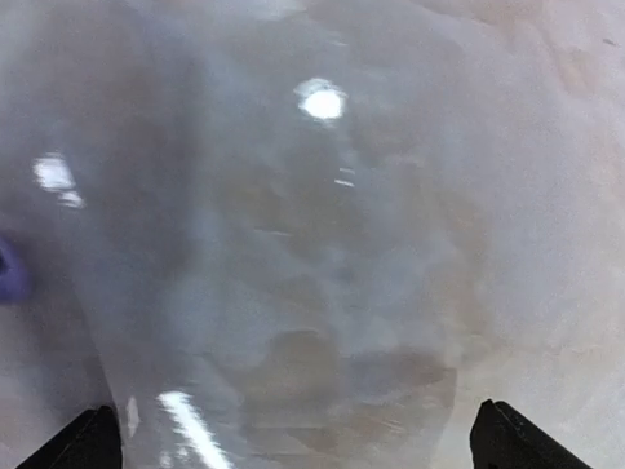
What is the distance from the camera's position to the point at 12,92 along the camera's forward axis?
7.2 cm

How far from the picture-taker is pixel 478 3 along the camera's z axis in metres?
0.085

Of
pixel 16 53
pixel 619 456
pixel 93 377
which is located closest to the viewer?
pixel 16 53

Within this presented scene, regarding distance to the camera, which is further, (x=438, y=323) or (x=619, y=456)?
(x=619, y=456)

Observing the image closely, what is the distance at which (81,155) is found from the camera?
0.079 metres

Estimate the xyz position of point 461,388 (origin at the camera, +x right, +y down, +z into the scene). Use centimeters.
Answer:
(3.9, 4.0, 11.1)

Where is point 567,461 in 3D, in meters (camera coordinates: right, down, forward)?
(0.046, 0.041, 0.066)

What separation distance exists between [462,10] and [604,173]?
0.058 m

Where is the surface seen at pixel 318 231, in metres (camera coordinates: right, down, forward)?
(0.001, -0.001, 0.092)

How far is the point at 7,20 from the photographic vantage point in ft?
0.223

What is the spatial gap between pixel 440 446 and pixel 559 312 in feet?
0.161

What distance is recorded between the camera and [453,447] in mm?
117

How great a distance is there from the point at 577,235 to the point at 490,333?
3.5 cm

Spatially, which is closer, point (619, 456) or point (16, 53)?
point (16, 53)

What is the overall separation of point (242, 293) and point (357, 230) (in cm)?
2.7

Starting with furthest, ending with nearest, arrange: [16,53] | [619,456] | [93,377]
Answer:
[619,456]
[93,377]
[16,53]

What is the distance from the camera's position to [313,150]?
8.7cm

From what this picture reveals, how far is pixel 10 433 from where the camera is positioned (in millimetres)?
91

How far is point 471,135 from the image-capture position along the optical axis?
9.3 cm

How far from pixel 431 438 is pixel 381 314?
0.145 ft

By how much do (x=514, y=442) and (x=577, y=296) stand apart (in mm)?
53

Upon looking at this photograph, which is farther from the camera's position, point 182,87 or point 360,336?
point 360,336

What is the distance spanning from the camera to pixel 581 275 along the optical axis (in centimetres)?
11.0
